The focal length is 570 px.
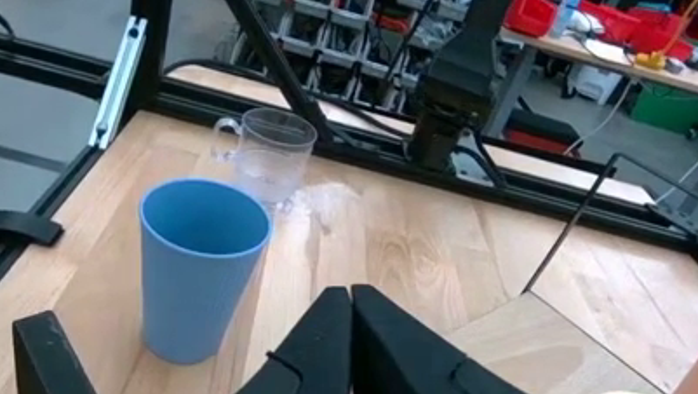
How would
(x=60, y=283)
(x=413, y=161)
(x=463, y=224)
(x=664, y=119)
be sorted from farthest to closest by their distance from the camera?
1. (x=664, y=119)
2. (x=413, y=161)
3. (x=463, y=224)
4. (x=60, y=283)

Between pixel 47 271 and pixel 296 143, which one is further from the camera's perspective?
pixel 296 143

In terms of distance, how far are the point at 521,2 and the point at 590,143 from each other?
1703 mm

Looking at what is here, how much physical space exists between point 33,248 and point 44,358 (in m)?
0.320

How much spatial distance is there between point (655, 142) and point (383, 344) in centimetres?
445.2

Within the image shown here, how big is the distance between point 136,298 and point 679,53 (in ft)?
8.702

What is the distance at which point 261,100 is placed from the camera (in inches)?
29.23

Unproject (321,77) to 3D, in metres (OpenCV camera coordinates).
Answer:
(-0.122, -0.495, 2.367)

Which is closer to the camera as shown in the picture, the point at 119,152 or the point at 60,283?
the point at 60,283

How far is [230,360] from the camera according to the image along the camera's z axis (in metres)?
0.383

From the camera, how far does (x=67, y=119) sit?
2.170m

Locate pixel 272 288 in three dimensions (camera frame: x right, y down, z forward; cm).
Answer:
(-6.4, 7.6, 46.1)

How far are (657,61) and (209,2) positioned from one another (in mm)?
2675

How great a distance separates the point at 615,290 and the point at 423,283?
0.780 feet

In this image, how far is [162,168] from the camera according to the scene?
0.560m

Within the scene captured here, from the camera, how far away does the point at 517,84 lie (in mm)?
2619

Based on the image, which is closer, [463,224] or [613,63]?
[463,224]

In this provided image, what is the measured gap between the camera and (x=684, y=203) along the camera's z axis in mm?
3090

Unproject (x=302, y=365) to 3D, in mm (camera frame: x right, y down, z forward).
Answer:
(-6, 21, 70)

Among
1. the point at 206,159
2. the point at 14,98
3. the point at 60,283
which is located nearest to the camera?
the point at 60,283

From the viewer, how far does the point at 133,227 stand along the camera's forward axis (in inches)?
18.50

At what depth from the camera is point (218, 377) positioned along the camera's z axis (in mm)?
367

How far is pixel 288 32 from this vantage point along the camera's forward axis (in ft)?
7.245
